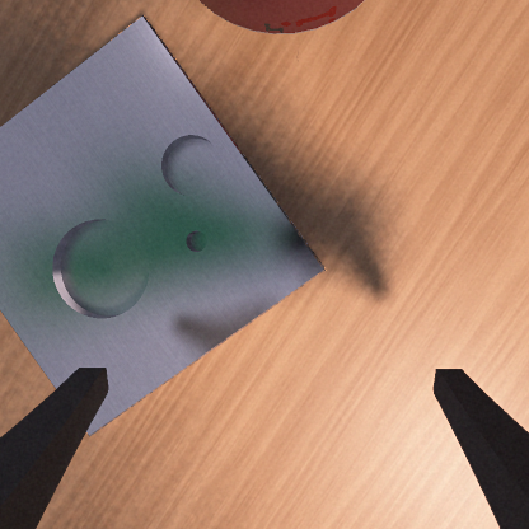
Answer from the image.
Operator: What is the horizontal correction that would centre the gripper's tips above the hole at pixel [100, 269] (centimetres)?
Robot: 6.1
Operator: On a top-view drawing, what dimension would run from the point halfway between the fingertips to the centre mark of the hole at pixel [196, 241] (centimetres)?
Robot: 4.2
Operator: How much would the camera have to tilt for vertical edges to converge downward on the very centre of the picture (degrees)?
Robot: 8
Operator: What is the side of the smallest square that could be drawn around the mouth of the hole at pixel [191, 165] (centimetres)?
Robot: 1.8
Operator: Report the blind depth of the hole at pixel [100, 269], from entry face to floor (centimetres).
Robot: 0.5
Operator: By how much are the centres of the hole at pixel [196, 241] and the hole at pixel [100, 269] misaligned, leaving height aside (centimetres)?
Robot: 3.1
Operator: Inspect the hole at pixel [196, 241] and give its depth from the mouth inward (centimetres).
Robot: 0.5
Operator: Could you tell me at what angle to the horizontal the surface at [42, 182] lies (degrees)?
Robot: 0
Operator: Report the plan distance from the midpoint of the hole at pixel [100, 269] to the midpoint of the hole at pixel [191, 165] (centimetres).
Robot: 4.3
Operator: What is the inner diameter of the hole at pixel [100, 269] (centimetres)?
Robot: 3.1
